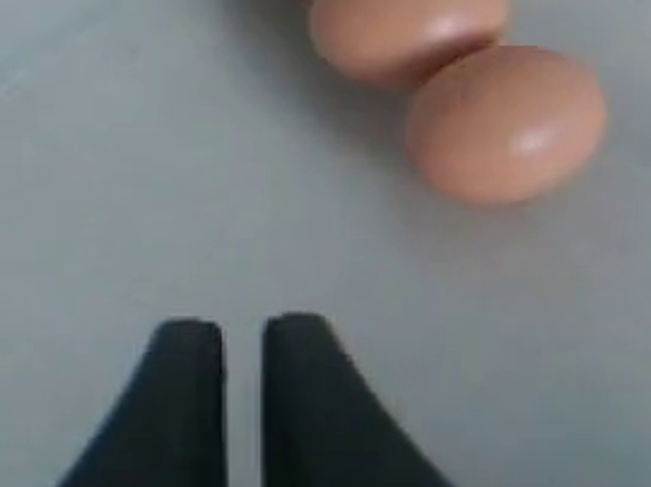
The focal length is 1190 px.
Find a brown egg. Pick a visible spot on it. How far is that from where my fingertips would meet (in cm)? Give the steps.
Where the fingertips would meet: pixel (241, 409), depth ≈ 12.0 cm
Brown egg: pixel (505, 124), depth ≈ 31.6 cm
Ahead = object depth − fingertip depth = 31.6 − 12.0 = 19.6 cm
Right of the fingertips ≈ 7.3 cm
Down from the fingertips ≈ -2.1 cm
Straight-line distance = √(ahead² + right² + down²) = √(19.6² + 7.3² + (-2.1)²) = 21.0 cm
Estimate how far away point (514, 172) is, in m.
0.312
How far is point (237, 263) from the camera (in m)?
0.341
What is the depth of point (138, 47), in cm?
38.3
